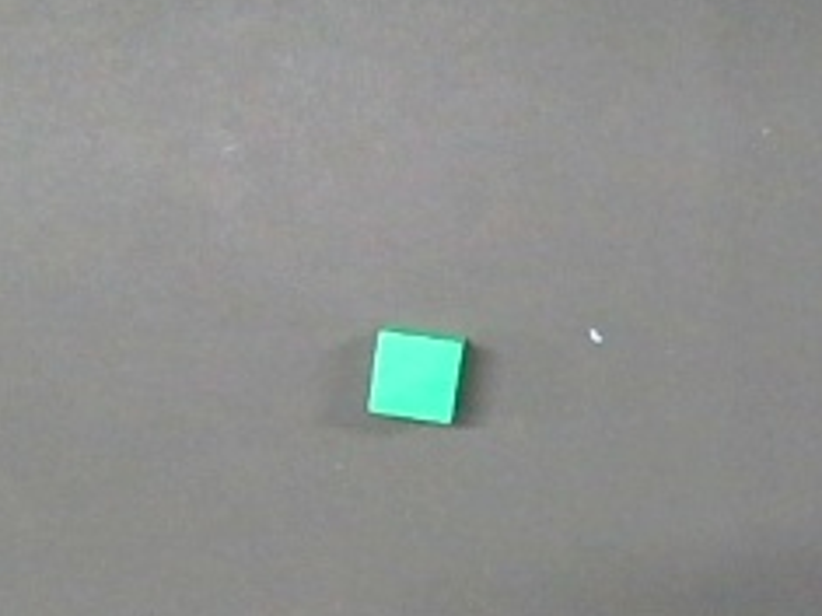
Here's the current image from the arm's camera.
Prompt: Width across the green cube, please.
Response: 4.0 cm.

